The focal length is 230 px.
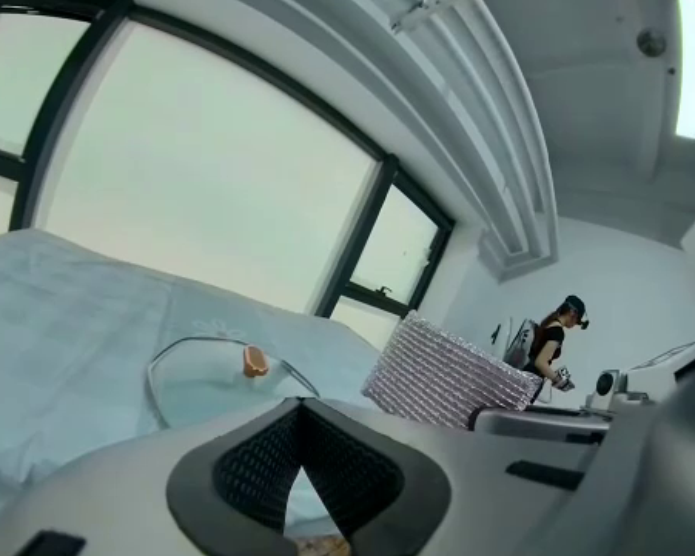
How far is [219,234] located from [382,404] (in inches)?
43.45

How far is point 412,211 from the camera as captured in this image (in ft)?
5.675

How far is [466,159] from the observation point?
4.798 feet

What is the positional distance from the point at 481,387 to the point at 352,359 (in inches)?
24.44

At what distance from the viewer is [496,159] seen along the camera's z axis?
1305 millimetres

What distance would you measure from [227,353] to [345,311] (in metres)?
1.200

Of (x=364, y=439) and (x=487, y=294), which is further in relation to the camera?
(x=487, y=294)

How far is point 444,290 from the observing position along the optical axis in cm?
193.2

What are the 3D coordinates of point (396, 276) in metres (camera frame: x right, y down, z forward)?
(0.382, -0.012, 1.829)

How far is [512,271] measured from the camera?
7.666 feet

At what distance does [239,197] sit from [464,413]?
117.2 cm

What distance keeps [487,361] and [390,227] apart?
5.077ft

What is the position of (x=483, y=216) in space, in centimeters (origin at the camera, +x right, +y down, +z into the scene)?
(109.0, -48.4, 177.7)

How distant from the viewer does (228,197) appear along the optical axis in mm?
994

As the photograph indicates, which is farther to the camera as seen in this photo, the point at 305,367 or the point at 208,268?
the point at 208,268

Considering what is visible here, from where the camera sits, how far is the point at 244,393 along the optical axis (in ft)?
1.106

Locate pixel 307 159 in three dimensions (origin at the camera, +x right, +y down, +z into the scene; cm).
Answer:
(-19.8, -64.6, 117.4)

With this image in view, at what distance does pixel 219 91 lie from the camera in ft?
2.673

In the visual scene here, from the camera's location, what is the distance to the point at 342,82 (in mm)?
893

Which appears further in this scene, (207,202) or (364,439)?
(207,202)

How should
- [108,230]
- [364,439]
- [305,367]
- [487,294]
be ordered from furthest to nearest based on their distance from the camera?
[487,294] > [108,230] > [305,367] > [364,439]

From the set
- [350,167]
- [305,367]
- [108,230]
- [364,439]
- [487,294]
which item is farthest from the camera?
[487,294]
